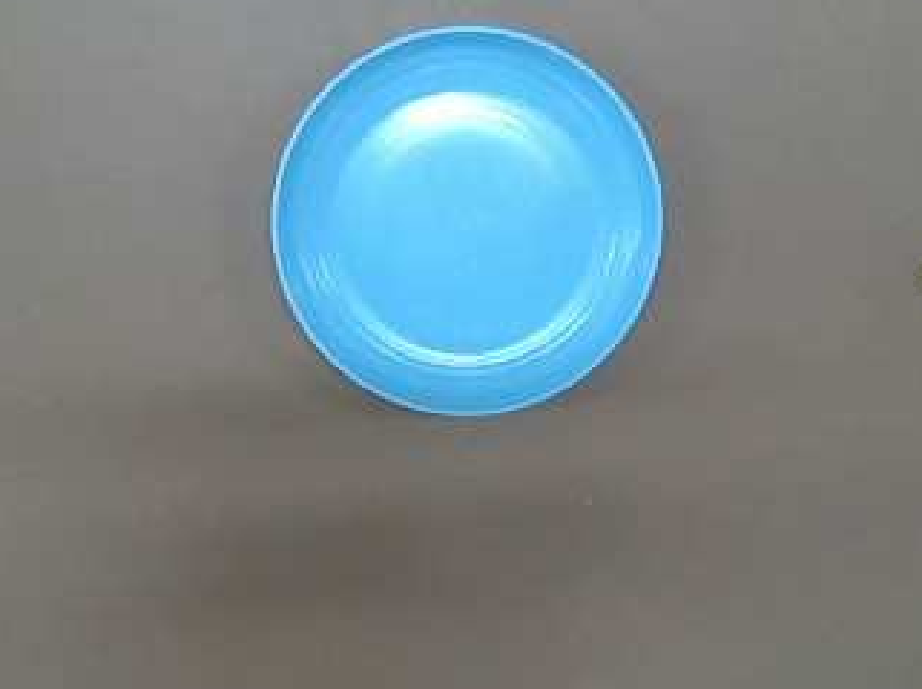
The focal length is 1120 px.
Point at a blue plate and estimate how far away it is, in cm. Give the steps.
Location: (469, 193)
Edge pixels: (274, 221), (662, 221)
Size in the image = 662 - 274 = 388 px
True size ≈ 19.8 cm
Depth = focal length × true size / size in the image = 1120 × 19.8 / 388 = 57.2 cm
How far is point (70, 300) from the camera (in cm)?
59.2
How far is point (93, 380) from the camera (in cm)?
60.0
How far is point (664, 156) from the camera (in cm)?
58.5
